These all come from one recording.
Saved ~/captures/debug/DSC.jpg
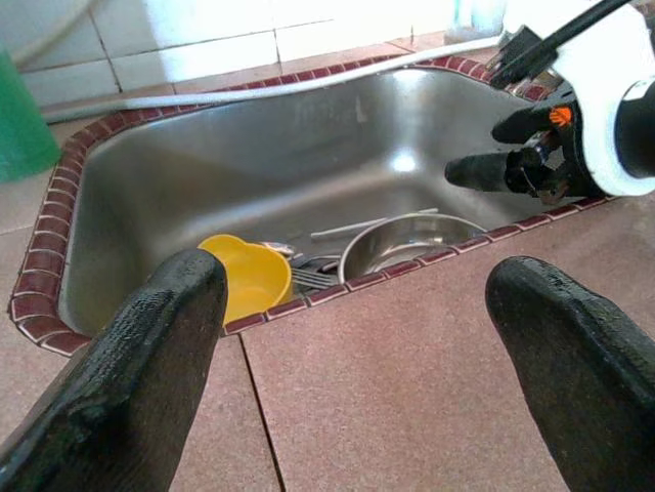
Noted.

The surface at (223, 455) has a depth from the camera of 13.5 cm.
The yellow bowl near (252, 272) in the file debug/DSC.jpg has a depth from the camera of 39.5 cm.
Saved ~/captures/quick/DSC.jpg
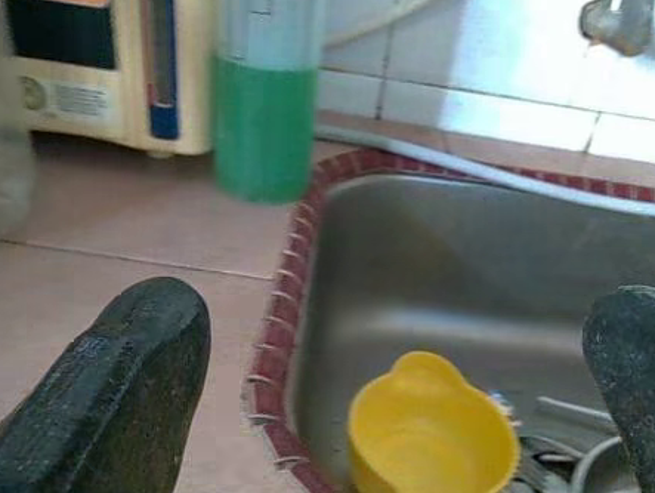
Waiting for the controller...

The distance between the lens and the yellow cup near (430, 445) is 37.3 cm.
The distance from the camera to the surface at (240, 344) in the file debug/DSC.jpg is 16.9 cm.
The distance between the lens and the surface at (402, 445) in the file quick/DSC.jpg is 36.5 cm.
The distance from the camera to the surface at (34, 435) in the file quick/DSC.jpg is 6.2 cm.
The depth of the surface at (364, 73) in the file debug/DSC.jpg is 45.9 cm.
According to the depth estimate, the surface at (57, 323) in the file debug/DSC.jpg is 19.3 cm from the camera.
